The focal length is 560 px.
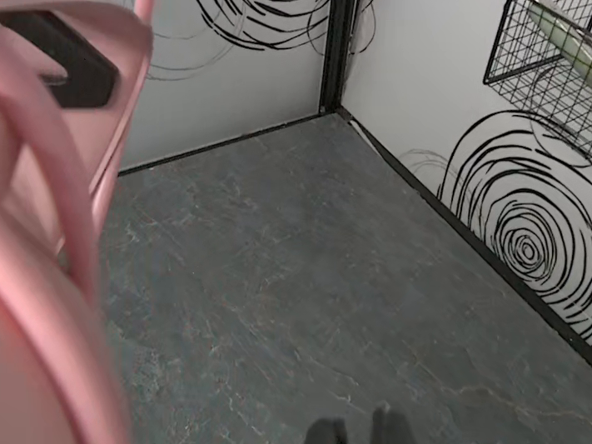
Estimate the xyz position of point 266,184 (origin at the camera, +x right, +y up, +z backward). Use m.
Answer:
(-0.040, 0.055, -0.815)

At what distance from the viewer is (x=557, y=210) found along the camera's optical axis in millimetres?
683

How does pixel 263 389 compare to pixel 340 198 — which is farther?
pixel 340 198

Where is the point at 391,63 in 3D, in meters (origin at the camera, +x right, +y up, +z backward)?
(0.158, 0.244, -0.877)

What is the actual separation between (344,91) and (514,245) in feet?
1.332

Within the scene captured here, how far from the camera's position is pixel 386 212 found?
0.794 meters

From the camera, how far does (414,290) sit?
27.69 inches

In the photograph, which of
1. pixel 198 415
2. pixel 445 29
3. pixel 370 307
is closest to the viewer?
pixel 198 415

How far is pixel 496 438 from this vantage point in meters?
0.583

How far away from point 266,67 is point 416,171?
0.293m

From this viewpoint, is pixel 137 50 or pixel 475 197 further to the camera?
pixel 475 197

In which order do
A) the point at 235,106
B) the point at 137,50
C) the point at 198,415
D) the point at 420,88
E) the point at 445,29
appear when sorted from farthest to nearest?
1. the point at 235,106
2. the point at 420,88
3. the point at 445,29
4. the point at 198,415
5. the point at 137,50

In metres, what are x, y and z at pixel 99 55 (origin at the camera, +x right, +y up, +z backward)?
(-0.066, 0.054, -0.192)

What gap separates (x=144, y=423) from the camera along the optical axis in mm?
579

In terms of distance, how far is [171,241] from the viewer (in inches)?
28.73

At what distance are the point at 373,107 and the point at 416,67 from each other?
0.129 m

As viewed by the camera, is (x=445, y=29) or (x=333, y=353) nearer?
(x=333, y=353)

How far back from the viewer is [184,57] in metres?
0.816

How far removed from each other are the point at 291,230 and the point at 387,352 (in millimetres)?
202

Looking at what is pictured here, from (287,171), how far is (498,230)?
31.5 centimetres

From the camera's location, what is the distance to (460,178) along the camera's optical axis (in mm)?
812

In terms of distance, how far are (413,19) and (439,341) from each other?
0.439 m

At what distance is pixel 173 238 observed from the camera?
0.733 m
